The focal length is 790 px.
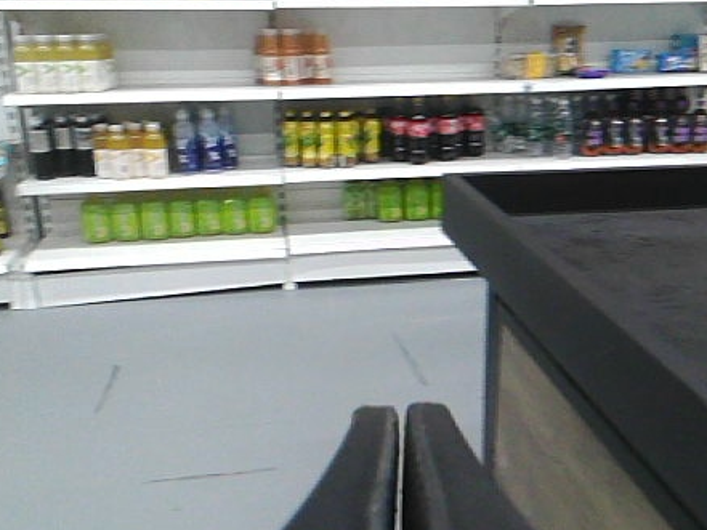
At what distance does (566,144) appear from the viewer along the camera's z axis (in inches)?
119.58

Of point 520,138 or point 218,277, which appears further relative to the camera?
point 520,138

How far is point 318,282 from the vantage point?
9.787 ft

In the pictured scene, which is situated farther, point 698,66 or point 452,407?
point 698,66

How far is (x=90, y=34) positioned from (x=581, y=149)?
1.861 m

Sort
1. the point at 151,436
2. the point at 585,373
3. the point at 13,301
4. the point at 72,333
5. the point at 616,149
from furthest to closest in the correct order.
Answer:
the point at 616,149 → the point at 13,301 → the point at 72,333 → the point at 151,436 → the point at 585,373

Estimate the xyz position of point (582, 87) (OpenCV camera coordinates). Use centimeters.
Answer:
(83.8, -65.3, 287.4)

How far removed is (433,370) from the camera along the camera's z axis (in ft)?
7.487

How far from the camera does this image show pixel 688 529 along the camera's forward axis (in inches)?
28.67

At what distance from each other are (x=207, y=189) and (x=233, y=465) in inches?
55.01

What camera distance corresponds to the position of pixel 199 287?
2884mm

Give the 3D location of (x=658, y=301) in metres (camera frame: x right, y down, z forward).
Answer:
(0.367, 0.045, 0.941)

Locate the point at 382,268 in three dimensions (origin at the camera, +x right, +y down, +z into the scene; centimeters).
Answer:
(10.6, 1.3, 295.3)

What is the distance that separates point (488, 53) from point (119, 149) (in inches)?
56.93

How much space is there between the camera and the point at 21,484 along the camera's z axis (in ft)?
5.925

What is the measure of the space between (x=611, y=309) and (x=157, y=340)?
1.998 meters

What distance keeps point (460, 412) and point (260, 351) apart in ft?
2.255

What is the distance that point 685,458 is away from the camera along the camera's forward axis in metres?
0.610

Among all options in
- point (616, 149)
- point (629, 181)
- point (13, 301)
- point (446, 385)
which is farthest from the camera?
point (616, 149)

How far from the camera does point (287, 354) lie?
2.411 metres

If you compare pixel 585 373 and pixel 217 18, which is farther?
pixel 217 18

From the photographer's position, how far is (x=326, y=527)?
0.082 m

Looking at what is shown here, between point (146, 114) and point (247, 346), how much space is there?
1.058 m
